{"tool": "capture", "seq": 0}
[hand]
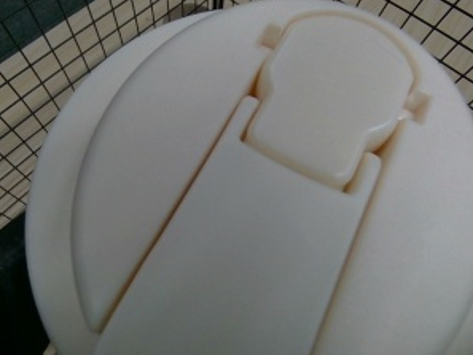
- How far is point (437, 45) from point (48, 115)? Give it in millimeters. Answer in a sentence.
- I'd say 352 mm.
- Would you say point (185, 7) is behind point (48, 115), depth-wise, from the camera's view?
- yes
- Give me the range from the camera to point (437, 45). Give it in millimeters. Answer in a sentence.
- It's roughly 331 mm from the lens.
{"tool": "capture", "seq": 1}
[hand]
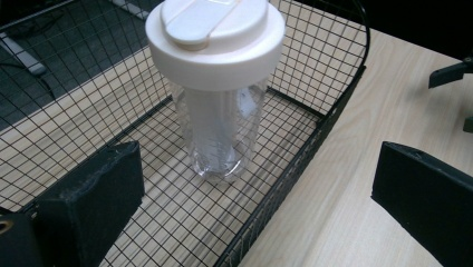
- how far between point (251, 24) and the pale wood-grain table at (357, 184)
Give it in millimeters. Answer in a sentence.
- The distance is about 235 mm.
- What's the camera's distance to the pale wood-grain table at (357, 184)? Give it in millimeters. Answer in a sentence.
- The depth is 282 mm.
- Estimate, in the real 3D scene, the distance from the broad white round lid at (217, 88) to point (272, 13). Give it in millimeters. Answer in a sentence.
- That's roughly 60 mm.
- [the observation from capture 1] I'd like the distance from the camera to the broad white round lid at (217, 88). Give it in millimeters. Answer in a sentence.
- Its depth is about 136 mm.
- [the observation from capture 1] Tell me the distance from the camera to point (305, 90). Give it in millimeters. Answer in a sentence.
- The depth is 367 mm.
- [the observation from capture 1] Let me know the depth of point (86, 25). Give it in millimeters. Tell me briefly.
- Maybe 1528 mm.
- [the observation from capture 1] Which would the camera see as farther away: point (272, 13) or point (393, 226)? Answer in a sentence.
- Point (393, 226) is more distant.
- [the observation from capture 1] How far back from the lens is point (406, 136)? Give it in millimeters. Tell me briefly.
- Close to 321 mm.
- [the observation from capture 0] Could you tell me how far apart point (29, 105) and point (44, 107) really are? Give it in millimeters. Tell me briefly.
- roughly 11 mm
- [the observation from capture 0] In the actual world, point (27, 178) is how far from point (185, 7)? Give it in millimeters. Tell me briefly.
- About 209 mm, straight-line.
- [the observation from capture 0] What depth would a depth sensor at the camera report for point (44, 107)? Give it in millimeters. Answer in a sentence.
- I'd estimate 267 mm.
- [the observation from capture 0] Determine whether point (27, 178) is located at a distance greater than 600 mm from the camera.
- no
